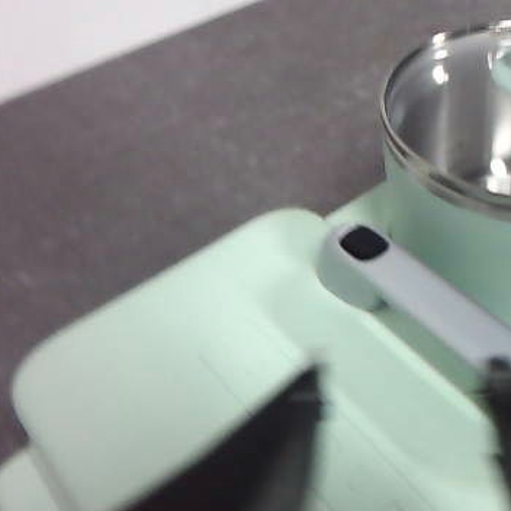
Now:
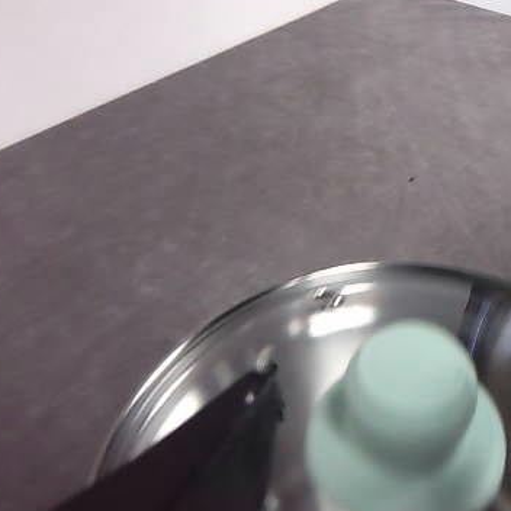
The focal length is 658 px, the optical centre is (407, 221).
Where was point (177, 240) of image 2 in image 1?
[381, 65]
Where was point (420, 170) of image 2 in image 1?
out of view
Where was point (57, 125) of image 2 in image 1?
out of view
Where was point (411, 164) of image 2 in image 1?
out of view
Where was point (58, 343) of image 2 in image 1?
[307, 117]
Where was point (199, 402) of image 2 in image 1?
[432, 73]
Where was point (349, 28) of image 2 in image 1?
out of view
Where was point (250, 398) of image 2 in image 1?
on the gripper
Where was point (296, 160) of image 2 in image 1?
[469, 20]
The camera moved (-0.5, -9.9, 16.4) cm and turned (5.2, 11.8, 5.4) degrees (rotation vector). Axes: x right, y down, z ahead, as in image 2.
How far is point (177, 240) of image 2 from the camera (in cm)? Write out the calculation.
In image 1: (381, 65)
Lens distortion: small
With the camera's turn undone = (381, 65) rotated by (-5.2, -11.8, -5.4) degrees = (232, 133)
Disparity in y = 133 − 240 = -107 px
Pixels from centre = 133 − 221 = -88 px
Depth = (focal length × move down − pixels from centre × move ahead) ÷ disparity = (658 × (-9.9) − (-88) × 16.4) ÷ (-107) = (-6514.2 − (-1443.2)) ÷ (-107) = -5071 ÷ (-107) = 47.4 cm
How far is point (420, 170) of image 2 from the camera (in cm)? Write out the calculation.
In image 1: out of view, so can't triangulate
Depth by eye ≈ 56.2 cm
